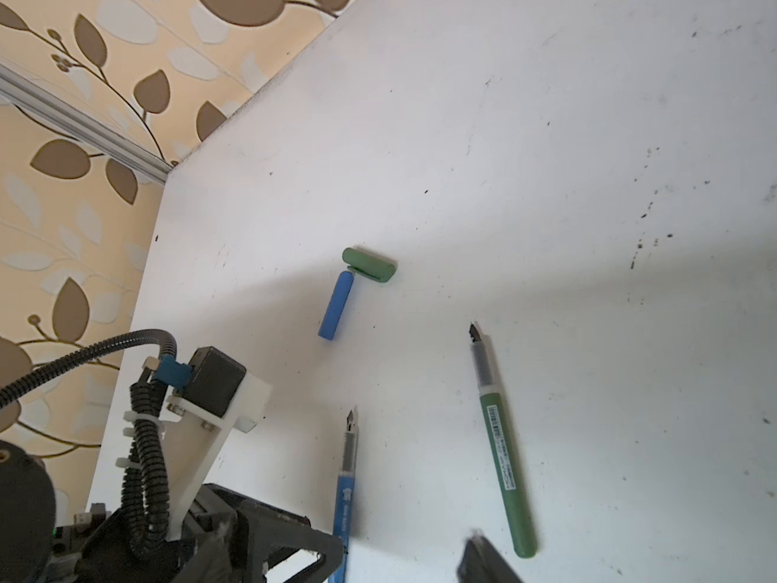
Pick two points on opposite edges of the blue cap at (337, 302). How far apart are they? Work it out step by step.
Actual size ≈ 5.9 cm
Opposite edges: (324, 338), (349, 271)
Size in pixels = √((349 − 324)² + (338 − 271)²) = 72 px
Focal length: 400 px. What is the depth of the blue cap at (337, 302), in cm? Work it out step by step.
Distance = focal length × actual size ÷ size in pixels = 400 × 5.9 ÷ 72 = 32.8 cm
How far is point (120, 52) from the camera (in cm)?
62.2
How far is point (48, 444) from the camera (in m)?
0.69
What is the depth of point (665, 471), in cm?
17.8
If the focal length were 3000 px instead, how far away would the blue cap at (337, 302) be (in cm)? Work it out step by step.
Distance = focal length × actual size ÷ size in pixels = 3000 × 5.9 ÷ 72 = 245.8 cm
